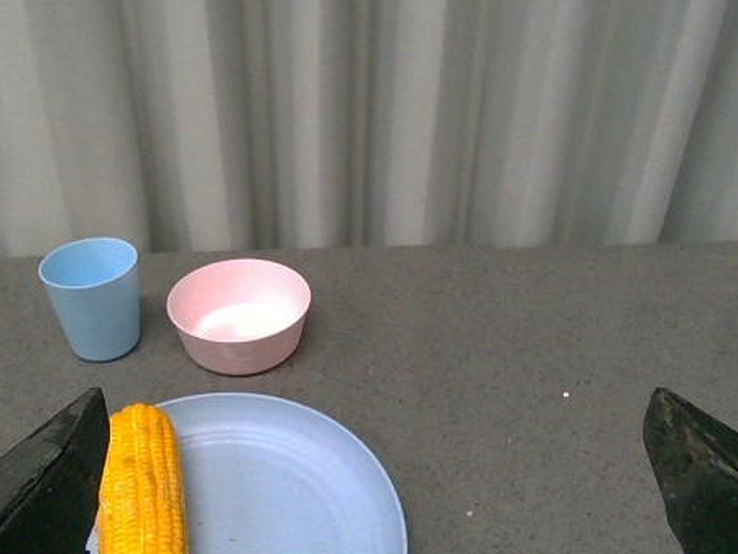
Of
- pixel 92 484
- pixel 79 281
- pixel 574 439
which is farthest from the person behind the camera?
pixel 79 281

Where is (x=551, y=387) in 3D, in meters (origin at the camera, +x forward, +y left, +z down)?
(0.529, -0.142, 0.086)

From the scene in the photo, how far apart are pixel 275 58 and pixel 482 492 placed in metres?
0.438

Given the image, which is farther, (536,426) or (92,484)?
(536,426)

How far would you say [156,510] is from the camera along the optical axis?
13.89 inches

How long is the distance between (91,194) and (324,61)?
271 millimetres

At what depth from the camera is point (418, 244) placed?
2.402ft

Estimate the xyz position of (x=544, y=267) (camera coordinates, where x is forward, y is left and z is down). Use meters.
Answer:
(0.692, -0.179, -0.011)

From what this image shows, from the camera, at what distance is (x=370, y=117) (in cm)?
68.1

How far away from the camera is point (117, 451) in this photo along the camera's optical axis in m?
0.384

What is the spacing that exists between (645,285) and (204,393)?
1.434ft

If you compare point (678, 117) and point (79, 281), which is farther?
point (678, 117)

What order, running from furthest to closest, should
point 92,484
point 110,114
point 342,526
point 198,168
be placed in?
point 198,168 → point 110,114 → point 342,526 → point 92,484

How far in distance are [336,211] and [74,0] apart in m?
0.327

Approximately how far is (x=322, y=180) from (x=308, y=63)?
12.2 centimetres

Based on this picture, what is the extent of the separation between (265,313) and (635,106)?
1.413ft

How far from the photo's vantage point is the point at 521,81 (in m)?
0.656

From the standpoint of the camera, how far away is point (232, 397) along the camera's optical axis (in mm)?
460

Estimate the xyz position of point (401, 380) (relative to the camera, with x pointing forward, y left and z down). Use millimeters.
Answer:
(528, -25, 82)

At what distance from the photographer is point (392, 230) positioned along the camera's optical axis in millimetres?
726

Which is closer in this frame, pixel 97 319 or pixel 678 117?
pixel 97 319

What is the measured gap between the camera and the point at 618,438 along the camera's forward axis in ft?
1.596

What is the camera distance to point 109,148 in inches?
24.68
